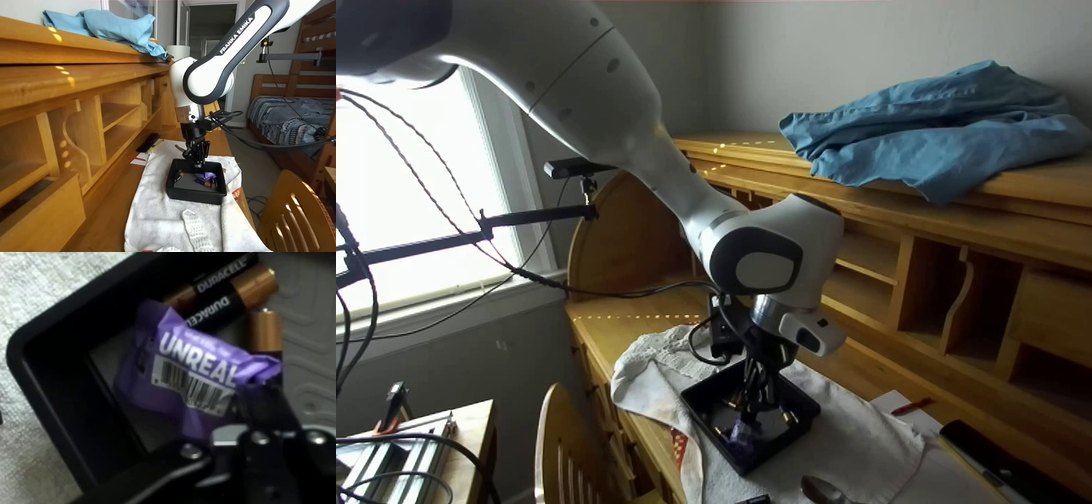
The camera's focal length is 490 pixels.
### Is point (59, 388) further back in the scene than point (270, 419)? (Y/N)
Y

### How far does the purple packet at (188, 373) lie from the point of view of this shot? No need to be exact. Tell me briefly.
Looks like 0.17 m.

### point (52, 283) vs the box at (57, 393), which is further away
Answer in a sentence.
Point (52, 283) is further away.

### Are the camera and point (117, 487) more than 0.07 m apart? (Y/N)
Y

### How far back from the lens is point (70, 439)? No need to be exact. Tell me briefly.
0.17 m or so.

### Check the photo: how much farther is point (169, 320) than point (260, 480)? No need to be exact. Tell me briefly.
0.07 m.

